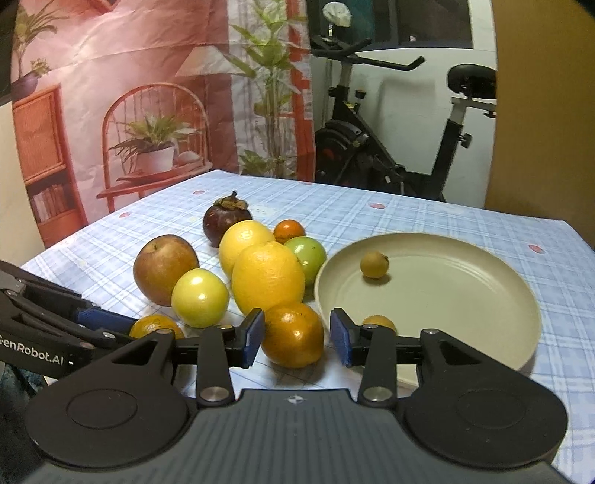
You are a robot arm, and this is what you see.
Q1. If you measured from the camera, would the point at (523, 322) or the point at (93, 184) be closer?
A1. The point at (523, 322) is closest.

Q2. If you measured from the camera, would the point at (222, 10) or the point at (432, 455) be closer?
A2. The point at (432, 455) is closest.

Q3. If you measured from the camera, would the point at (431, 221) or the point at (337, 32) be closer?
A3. The point at (431, 221) is closest.

